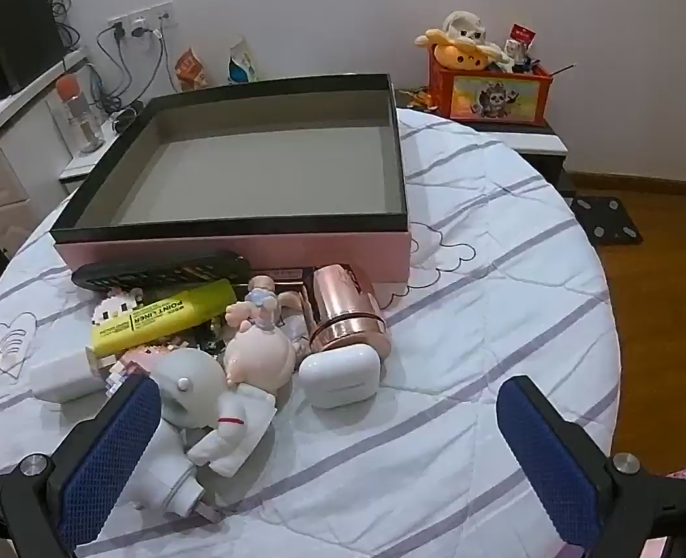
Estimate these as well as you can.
- measured depth of point column 440, row 108 (millimetres): 1016
- farther one between point column 170, row 526 and point column 626, row 447: point column 626, row 447
- measured distance point column 390, row 22 to point column 111, row 347 (millimetres): 1171
- point column 442, row 56 / point column 170, row 526 distance (millimetres): 1059
